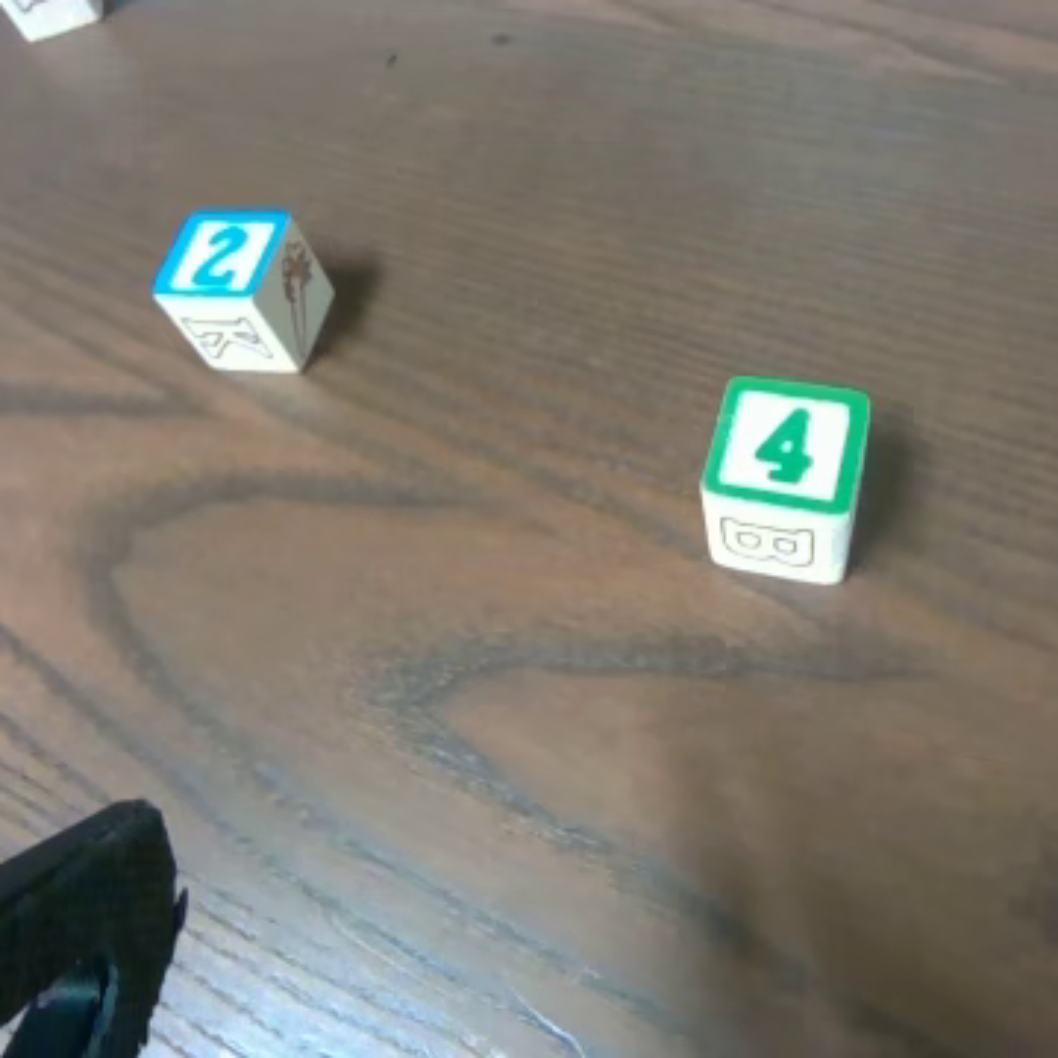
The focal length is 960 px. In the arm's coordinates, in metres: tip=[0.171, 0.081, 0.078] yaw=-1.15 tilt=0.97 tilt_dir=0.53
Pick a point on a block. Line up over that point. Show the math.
Block: at (786, 459)
Spot straight below the gripper: (702, 969)
Gap right in the image: about 0.023 m
Gap up in the image: about 0.087 m
Image right, in the arm's axes = (cos(yaw), sin(yaw)) = (cos(-1.15), sin(-1.15)) = (0.408, -0.913)
Image up, in the arm's axes = (-sin(yaw), cos(yaw)) = (0.913, 0.408)
Move = gap right * image right + gap up * image up = 0.023 * (0.408, -0.913) + 0.087 * (0.913, 0.408) = (0.089, 0.014) m
New position = tip + move = (0.171, 0.081) + (0.089, 0.014) = (0.260, 0.095) m
Distance to move = sqrt(0.089^2 + 0.014^2) = 0.090 m
Lined up before moving (within 0.02 m)? 0.090 >= 0.02, so no
